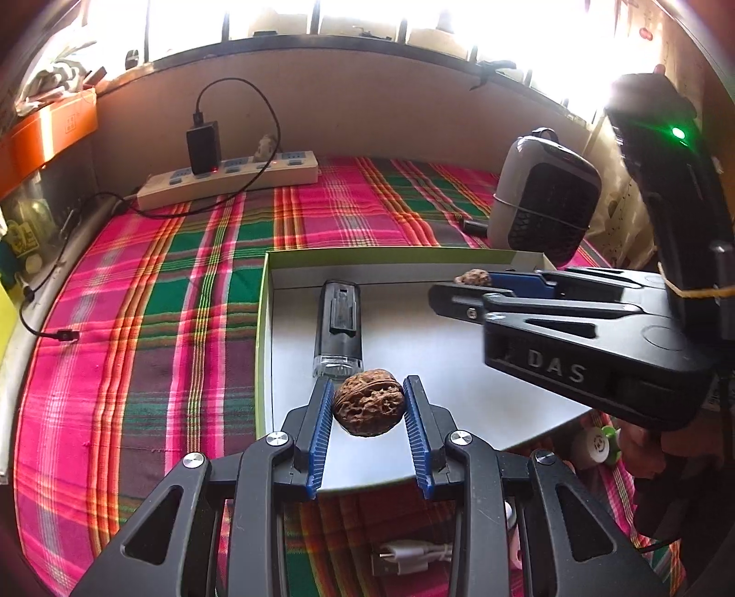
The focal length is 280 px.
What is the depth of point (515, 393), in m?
0.166
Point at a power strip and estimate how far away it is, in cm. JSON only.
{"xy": [289, 168], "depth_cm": 31.1}
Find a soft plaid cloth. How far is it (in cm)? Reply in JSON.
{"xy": [154, 384], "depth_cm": 13.8}
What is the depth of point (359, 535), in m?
0.105
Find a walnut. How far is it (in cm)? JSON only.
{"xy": [368, 402], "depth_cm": 10.2}
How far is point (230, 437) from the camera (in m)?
0.129
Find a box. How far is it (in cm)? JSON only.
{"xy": [407, 339], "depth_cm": 18.6}
